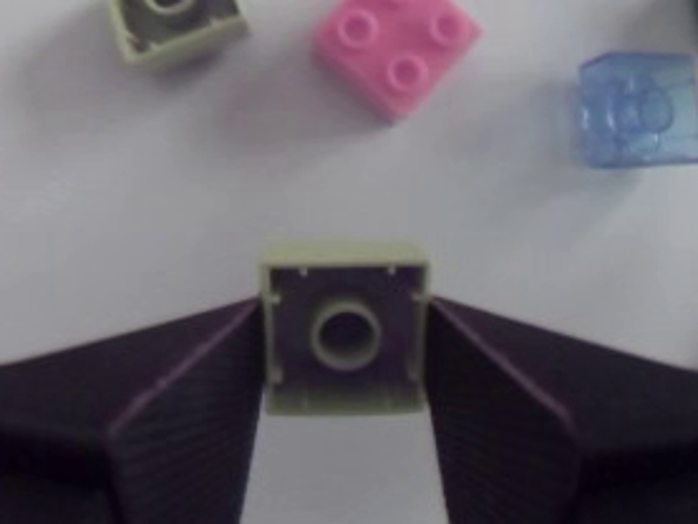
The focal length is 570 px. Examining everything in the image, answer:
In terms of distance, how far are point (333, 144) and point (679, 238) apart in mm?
117

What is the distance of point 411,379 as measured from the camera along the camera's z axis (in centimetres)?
11.2

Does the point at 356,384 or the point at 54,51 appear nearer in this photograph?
the point at 356,384

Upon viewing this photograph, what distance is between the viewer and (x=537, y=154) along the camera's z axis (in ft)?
0.518

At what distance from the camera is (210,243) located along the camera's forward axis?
15.3 centimetres

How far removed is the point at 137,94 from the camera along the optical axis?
146mm

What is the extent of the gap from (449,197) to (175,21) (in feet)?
0.288

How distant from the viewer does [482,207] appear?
0.521ft

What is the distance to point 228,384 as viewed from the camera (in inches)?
3.40

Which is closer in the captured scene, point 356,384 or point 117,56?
point 356,384

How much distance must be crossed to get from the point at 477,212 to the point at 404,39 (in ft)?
0.177

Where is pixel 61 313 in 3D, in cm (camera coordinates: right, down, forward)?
(-8.3, 1.8, 15.3)

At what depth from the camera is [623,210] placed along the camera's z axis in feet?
0.535

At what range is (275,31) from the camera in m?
0.147

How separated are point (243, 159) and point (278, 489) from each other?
10.0 cm

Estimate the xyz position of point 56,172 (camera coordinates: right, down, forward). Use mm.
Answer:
(-84, -23, 147)

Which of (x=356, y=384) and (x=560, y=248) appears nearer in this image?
(x=356, y=384)

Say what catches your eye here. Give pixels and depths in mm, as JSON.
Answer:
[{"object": "yellow-green brick", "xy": [346, 326], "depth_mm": 110}]
